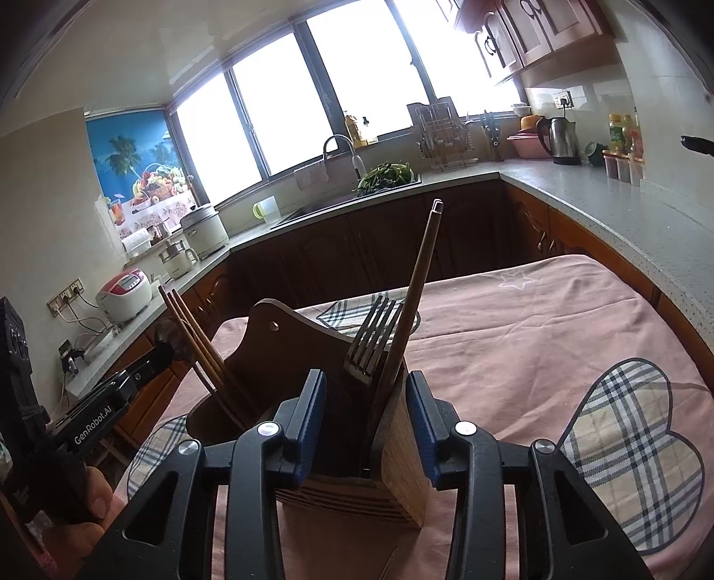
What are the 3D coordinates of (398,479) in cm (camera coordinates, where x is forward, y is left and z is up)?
(11.7, -1.8, -8.7)

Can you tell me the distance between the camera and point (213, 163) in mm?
1844

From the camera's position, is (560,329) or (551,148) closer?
(560,329)

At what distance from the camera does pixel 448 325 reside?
0.359 m

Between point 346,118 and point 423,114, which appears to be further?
point 346,118

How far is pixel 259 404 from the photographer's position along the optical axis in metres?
0.187

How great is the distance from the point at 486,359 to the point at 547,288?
0.170m

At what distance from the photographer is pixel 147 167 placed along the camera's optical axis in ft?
4.626

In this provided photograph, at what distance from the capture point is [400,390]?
0.135m

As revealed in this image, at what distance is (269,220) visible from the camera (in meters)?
1.603

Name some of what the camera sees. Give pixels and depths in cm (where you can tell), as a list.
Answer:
- wooden utensil holder (354, 449)
- pink-clothed desk (536, 339): 27.8 cm

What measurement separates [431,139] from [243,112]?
1.447 metres

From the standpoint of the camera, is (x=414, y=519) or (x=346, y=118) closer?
(x=414, y=519)

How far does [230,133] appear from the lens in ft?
5.522

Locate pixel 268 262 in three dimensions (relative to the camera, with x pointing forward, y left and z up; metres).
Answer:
(1.392, 0.500, 0.232)

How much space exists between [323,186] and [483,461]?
1787 millimetres

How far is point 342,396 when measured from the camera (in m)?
0.155

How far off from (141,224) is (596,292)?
225.2 cm
